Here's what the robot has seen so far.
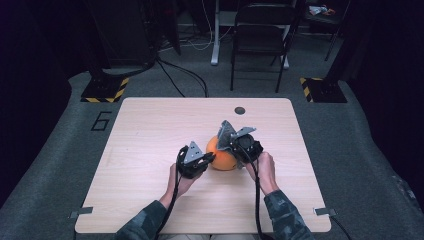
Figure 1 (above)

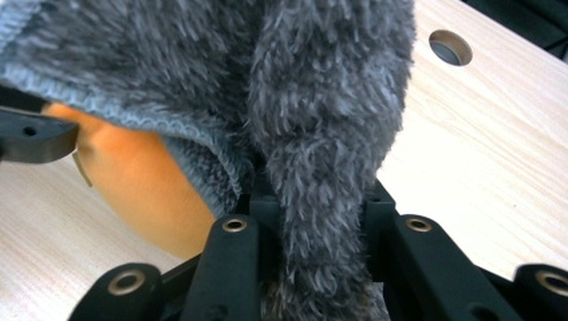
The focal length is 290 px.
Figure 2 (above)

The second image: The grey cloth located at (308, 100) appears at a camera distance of 7.3 cm.
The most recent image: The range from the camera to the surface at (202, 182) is 9.4 cm.
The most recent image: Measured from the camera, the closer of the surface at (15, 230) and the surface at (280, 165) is the surface at (280, 165).
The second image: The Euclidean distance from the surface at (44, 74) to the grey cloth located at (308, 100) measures 6.4 cm.
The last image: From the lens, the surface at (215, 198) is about 9.7 cm away.
